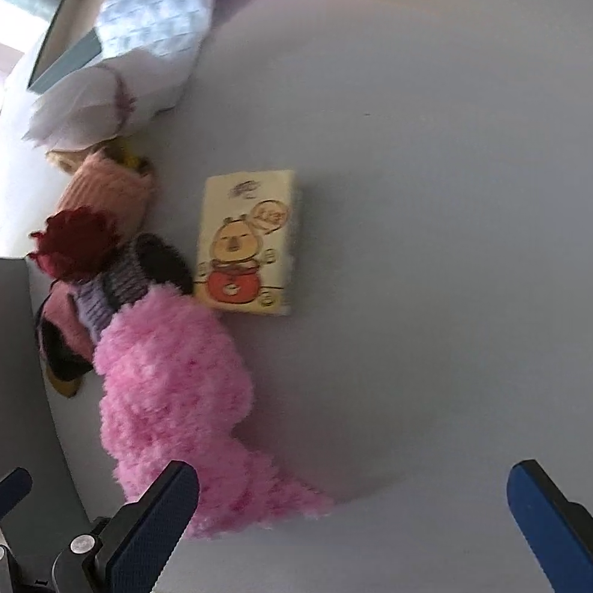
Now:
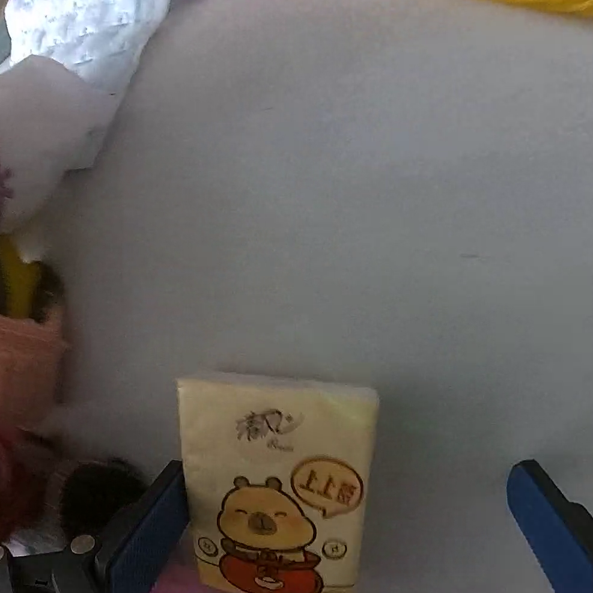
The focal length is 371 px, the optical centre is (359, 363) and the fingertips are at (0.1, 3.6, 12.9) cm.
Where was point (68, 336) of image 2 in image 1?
[154, 187]
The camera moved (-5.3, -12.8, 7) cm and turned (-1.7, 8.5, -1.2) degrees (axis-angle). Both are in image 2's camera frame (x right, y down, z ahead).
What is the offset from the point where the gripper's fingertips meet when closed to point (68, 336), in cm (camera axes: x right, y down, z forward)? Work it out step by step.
Same point in image 1: (154, 187)
Lens distortion: too large to triangulate
Estimated depth ≈ 13.4 cm
Right of the camera ≈ -13.6 cm
Down from the camera ≈ -1.3 cm
Offset = (right, down, depth) − fingertips = (-13.6, -1.3, 13.4) − (0.1, 3.6, 12.9) = (-13.7, -4.9, 0.5) cm
Between the fingers? no
